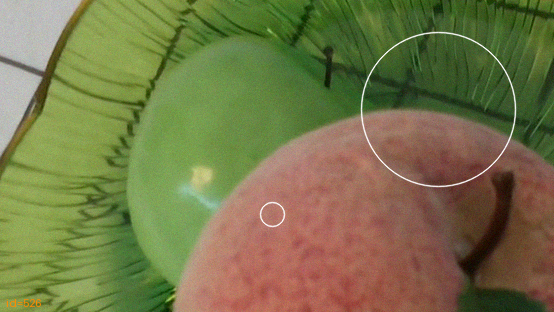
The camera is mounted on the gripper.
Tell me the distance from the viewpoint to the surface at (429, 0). 28.8cm
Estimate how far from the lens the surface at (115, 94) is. 28.8cm
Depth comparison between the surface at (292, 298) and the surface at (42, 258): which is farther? The surface at (42, 258)
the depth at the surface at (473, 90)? 27.8cm
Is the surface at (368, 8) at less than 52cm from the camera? Yes
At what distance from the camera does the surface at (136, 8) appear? 29.0cm
